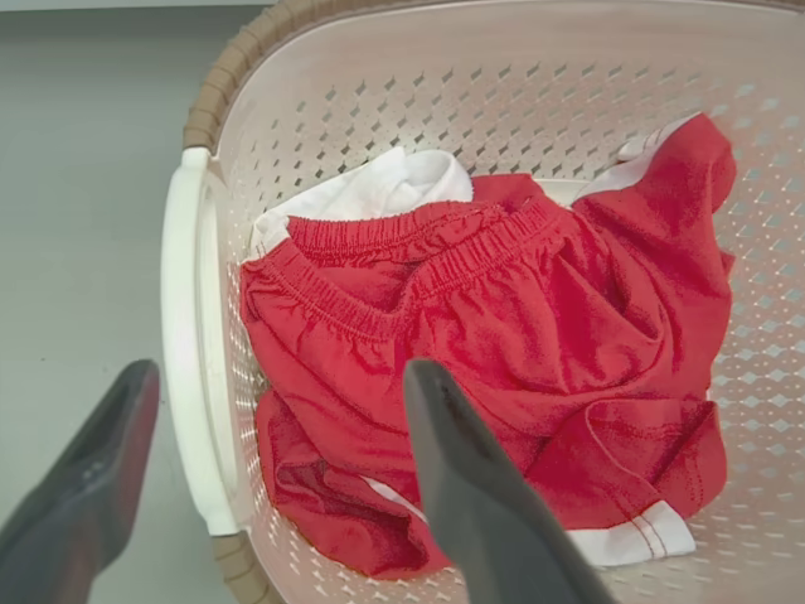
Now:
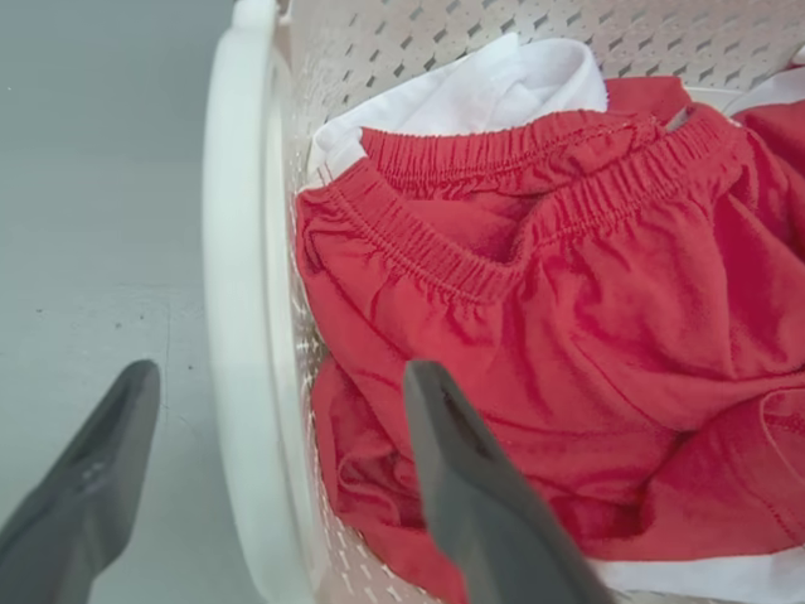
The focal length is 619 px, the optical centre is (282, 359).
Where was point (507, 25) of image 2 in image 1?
[394, 141]
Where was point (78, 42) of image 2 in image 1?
[79, 150]
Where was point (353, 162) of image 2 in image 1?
[280, 241]
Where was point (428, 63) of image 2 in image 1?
[341, 168]
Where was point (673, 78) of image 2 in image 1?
[527, 174]
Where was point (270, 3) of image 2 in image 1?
[204, 151]
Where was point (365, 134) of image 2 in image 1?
[291, 220]
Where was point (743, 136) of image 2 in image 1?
[569, 216]
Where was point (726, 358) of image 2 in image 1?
[559, 378]
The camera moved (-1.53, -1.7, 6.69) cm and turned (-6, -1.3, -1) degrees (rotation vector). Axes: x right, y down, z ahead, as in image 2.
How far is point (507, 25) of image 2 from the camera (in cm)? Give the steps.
Match in image 1: (394, 141)
Lens distortion: small
With the camera's turn undone = (394, 141) rotated by (6, 1.3, 1) degrees = (418, 66)
Disparity in x = 418 - 507 = -89 px
Pixels from centre = 418 - 282 = 136 px
Depth = (focal length × move right - pixels from centre × move ahead) / disparity = (619 × (-1.53) - 136 × 6.69) / (-89) = (-947.07 - 909.84) / (-89) = -1856.91 / (-89) = 20.9 cm
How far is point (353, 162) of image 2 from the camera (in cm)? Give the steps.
Match in image 1: (280, 241)
Lens distortion: small
With the camera's turn undone = (280, 241) rotated by (6, 1.3, 1) degrees = (297, 172)
Disparity in x = 297 - 353 = -56 px
Pixels from centre = 297 - 282 = 15 px
Depth = (focal length × move right - pixels from centre × move ahead) / disparity = (619 × (-1.53) - 15 × 6.69) / (-56) = (-947.07 - 100.35) / (-56) = -1047.42 / (-56) = 18.7 cm
